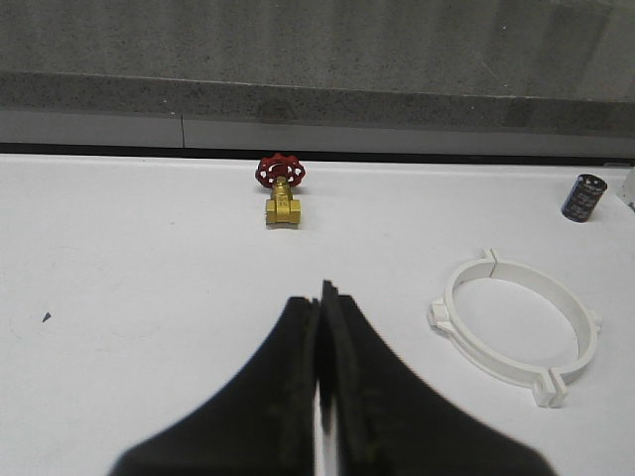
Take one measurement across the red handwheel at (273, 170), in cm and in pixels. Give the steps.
Physical span ≈ 5.1 cm
Edge pixels: (256, 172), (303, 168)
Span in the image = √((303 - 256)² + (172 - 168)²) = 47 px
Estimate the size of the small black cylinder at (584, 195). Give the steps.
Physical span ≈ 5.3 cm
Edge pixels: (572, 220), (595, 176)
Span in the image = √((595 - 572)² + (220 - 176)²) = 50 px
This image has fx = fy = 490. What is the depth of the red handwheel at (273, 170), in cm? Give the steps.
Distance = focal length · physical span / span in the image = 490 · 5.1 / 47 = 53.2 cm
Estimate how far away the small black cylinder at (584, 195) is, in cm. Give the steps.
Distance = focal length · physical span / span in the image = 490 · 5.3 / 50 = 51.9 cm
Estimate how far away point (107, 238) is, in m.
0.454
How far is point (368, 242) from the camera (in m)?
0.486
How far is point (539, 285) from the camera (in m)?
0.451
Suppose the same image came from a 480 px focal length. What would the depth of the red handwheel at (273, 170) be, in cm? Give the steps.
Distance = focal length · physical span / span in the image = 480 · 5.1 / 47 = 52.1 cm
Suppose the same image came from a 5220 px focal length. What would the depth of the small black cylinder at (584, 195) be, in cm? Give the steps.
Distance = focal length · physical span / span in the image = 5220 · 5.3 / 50 = 553.3 cm
